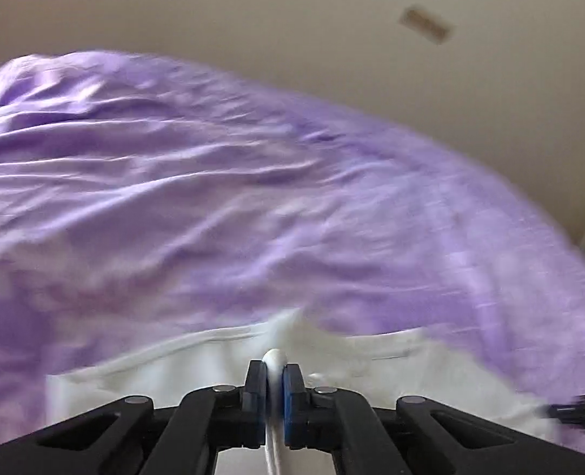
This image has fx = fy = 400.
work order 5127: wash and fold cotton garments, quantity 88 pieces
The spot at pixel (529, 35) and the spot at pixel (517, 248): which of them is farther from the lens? spot at pixel (529, 35)
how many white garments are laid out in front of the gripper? there's just one.
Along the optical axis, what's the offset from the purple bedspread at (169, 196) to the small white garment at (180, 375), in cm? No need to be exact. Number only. -15
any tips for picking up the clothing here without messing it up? pinch a fold of the fabric gently and lift it slowly so it doesn't snag or stretch.
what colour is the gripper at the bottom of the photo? the gripper is black.
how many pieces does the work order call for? it calls for 88 pieces.
